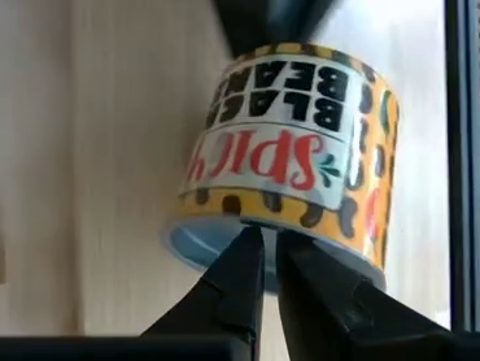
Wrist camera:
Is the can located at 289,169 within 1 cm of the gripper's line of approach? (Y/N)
N.

